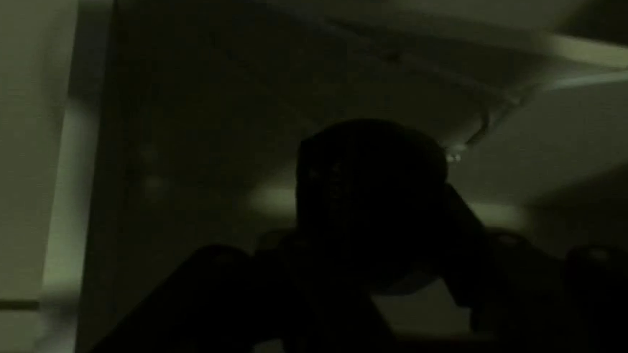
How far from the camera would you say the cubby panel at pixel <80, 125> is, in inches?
7 in

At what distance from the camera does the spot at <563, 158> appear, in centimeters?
49 cm

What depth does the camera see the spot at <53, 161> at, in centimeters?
56 cm

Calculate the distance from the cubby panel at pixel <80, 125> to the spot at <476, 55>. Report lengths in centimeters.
20 cm

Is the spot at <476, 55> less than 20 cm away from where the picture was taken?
no

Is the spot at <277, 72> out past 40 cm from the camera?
no

